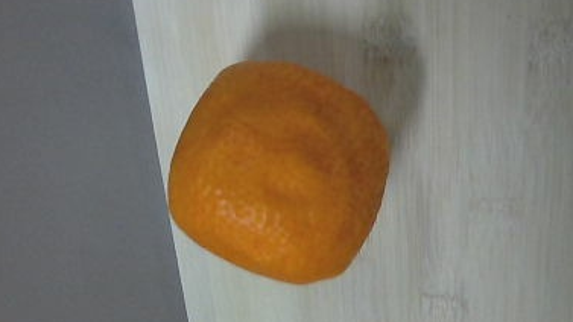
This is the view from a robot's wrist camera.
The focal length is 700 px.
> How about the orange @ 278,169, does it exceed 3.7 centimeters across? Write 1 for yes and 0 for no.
1
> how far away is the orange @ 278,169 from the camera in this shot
Looks like 0.211 meters.
